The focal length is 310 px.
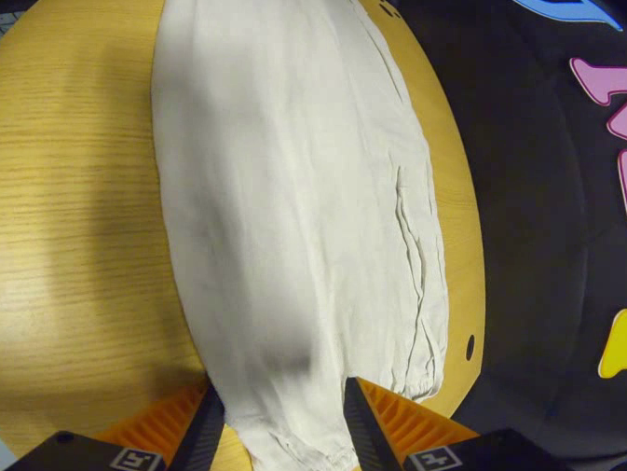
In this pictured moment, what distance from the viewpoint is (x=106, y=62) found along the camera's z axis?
0.351ft

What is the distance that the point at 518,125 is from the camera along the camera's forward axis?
0.506 m

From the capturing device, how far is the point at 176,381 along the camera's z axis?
0.121 metres

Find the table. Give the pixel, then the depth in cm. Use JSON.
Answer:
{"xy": [59, 188], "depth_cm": 9.3}

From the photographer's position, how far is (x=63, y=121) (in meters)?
0.093

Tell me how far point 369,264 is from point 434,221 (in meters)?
0.167

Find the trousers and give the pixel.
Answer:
(292, 188)

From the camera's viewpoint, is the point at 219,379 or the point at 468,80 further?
the point at 468,80

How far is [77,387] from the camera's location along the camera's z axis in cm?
8.4

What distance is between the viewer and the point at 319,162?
0.654 feet

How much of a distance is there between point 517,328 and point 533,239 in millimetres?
227

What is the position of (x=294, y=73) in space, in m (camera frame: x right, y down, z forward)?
(-0.011, -0.139, 0.194)

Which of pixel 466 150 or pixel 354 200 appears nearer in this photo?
pixel 354 200

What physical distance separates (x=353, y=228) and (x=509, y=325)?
581 mm

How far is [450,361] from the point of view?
39.7 cm

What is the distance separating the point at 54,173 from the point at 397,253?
0.274m

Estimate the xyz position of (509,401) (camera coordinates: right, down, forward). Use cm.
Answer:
(50.9, 45.2, 51.5)

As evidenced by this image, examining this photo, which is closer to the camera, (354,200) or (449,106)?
(354,200)

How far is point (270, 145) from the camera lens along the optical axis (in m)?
0.159
